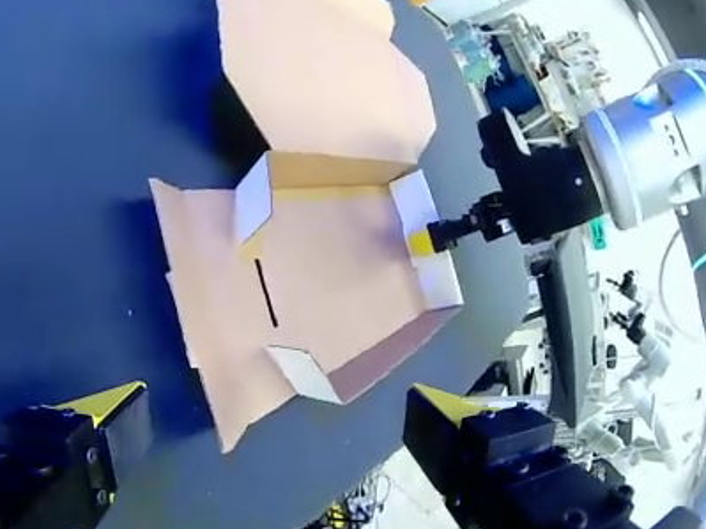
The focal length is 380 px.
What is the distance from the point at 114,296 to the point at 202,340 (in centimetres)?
5.2

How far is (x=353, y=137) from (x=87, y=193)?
185 millimetres

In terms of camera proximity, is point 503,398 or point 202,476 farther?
point 503,398

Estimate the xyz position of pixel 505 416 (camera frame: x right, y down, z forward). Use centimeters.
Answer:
(4.2, 4.0, 8.8)

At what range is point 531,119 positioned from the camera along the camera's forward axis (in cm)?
380.9

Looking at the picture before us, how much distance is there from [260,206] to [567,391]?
4.753 ft

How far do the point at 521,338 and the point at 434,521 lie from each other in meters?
1.437

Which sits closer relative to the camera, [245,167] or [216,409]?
[216,409]

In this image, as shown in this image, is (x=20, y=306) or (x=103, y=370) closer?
(x=20, y=306)

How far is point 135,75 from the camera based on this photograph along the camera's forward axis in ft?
0.612

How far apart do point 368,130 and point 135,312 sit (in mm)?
215

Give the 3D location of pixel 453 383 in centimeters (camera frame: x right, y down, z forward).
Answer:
(11.9, 13.3, 40.2)

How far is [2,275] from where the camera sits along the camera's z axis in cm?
11.6

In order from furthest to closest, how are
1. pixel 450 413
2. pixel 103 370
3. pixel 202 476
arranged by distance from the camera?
pixel 202 476 > pixel 103 370 > pixel 450 413

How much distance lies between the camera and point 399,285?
346 mm

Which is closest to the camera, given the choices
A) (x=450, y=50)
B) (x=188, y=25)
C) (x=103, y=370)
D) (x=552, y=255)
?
(x=103, y=370)

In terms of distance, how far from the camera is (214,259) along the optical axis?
20.8 centimetres

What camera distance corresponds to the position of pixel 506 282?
1.994 feet

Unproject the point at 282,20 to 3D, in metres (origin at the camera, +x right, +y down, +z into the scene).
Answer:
(-0.040, -0.164, 0.208)

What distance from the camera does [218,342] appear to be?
19.9 centimetres

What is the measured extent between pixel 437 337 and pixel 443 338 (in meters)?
0.012

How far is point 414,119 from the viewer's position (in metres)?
0.339

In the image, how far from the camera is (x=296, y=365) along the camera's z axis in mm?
213
